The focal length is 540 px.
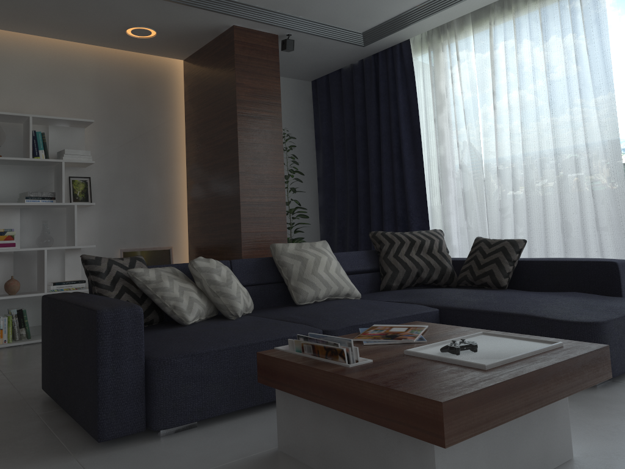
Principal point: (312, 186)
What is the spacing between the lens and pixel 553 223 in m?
4.10

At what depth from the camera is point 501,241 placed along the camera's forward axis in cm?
365

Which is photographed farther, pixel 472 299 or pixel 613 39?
pixel 613 39

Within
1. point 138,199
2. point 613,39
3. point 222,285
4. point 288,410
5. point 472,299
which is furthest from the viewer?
point 138,199

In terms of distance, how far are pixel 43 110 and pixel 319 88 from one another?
9.54ft

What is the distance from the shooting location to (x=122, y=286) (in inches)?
104

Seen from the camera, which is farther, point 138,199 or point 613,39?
point 138,199

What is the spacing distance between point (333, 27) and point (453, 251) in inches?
89.0

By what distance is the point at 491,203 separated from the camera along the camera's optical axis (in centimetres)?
451

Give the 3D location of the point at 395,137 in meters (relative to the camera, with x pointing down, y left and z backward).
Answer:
(-0.48, -0.82, -5.30)

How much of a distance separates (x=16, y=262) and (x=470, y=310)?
12.0 feet

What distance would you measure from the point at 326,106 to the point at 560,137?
2786mm

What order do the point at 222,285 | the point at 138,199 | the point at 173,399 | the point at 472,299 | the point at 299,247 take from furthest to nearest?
the point at 138,199 > the point at 299,247 > the point at 472,299 > the point at 222,285 > the point at 173,399

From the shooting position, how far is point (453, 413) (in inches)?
48.2

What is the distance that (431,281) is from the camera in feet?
12.6

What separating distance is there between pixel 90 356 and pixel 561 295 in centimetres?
247

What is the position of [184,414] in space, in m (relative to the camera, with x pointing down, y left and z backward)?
(0.87, 0.49, -2.05)

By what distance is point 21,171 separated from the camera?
4547 millimetres

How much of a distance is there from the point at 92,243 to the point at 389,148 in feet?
9.61

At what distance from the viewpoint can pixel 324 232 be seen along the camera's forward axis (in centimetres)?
615

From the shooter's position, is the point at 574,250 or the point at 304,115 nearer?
the point at 574,250

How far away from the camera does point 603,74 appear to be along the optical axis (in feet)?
12.5

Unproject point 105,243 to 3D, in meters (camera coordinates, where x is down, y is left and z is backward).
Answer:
(0.52, 1.88, -4.89)
